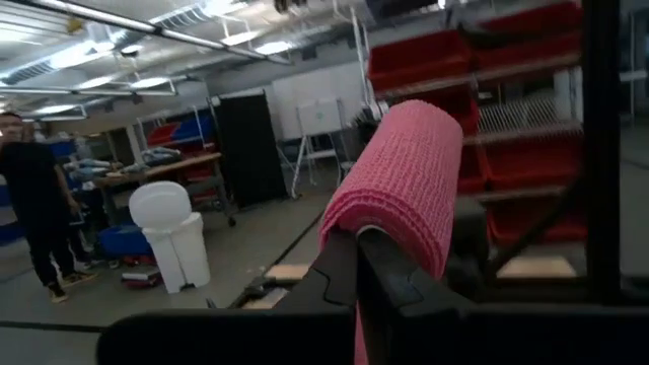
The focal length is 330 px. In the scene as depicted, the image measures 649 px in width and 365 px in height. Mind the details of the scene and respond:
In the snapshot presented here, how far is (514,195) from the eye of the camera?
1.767 m

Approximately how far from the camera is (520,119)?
75.68 inches

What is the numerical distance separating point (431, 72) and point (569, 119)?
2.960ft

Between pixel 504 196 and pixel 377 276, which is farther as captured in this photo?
pixel 504 196

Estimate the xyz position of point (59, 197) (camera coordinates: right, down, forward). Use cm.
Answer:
(-252.2, 11.0, 306.5)

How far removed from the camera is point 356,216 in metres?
0.099

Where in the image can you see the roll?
(404, 183)

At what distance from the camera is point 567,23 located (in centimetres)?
160.7

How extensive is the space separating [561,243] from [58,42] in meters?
5.986

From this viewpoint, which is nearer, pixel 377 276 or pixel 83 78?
pixel 377 276

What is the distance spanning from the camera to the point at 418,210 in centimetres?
9.8

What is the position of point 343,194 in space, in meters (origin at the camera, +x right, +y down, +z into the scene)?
(0.005, 0.003, 0.104)

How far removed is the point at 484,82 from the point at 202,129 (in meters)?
4.113

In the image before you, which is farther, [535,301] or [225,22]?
[225,22]

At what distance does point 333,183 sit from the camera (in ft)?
17.453

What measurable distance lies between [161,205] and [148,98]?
12.936 ft

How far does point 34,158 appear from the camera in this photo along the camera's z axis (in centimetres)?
284.1

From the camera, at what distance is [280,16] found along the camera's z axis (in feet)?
15.133
